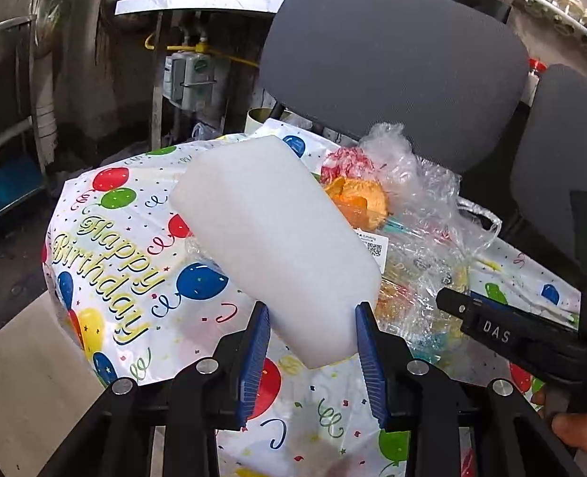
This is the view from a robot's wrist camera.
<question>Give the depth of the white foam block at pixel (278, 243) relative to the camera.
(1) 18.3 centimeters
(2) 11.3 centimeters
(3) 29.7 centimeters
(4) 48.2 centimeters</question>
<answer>2</answer>
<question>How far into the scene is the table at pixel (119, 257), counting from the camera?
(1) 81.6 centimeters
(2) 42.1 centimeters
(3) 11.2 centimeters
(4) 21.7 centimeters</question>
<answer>4</answer>
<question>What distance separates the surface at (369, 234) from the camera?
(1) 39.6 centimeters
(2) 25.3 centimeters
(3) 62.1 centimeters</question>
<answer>2</answer>
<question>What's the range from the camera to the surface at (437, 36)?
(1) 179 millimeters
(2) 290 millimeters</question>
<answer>2</answer>
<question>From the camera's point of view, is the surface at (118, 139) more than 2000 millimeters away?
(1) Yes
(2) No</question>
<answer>2</answer>
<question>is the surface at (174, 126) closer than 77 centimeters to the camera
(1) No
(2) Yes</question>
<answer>1</answer>
